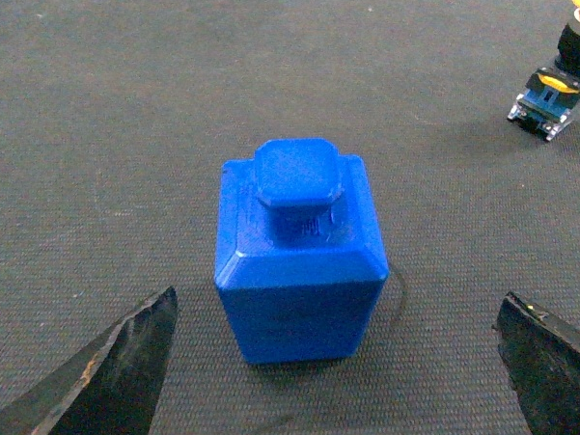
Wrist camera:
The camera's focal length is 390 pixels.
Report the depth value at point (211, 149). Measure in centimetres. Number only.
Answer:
23.3
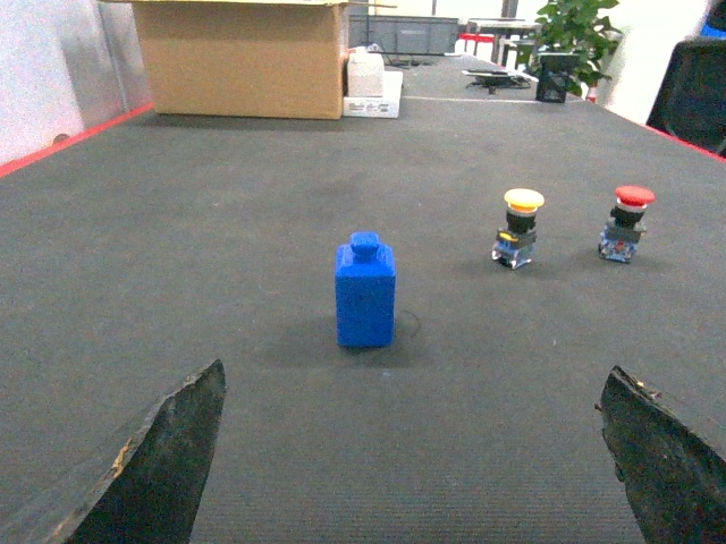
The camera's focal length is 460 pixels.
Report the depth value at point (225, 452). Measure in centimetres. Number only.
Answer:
29.2
